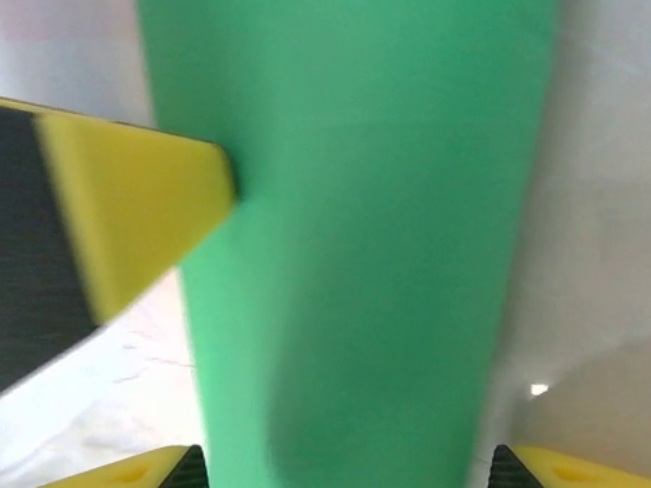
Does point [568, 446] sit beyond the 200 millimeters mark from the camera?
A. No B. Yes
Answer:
A. No
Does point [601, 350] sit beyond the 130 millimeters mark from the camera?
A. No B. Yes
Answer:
A. No
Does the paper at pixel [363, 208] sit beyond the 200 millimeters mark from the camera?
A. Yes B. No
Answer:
B. No
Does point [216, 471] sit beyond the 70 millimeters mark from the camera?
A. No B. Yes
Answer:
B. Yes
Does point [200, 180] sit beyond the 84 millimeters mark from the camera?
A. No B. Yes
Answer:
B. Yes
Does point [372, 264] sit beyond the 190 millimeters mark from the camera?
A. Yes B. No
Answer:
B. No
